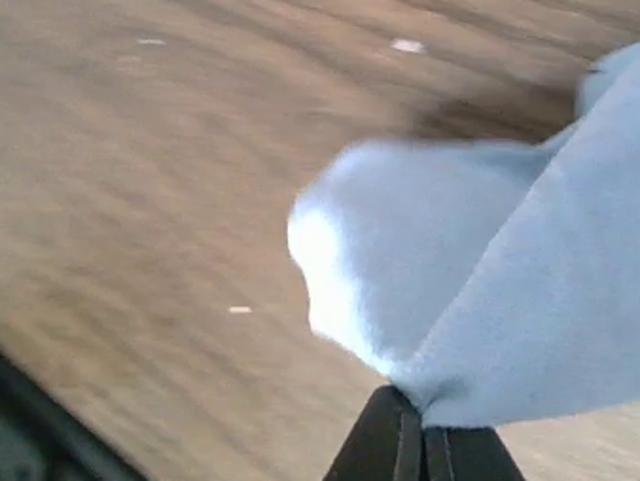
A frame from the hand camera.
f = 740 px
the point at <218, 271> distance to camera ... 25.7 cm
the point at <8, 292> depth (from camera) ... 33.7 cm
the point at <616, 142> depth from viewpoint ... 13.3 cm
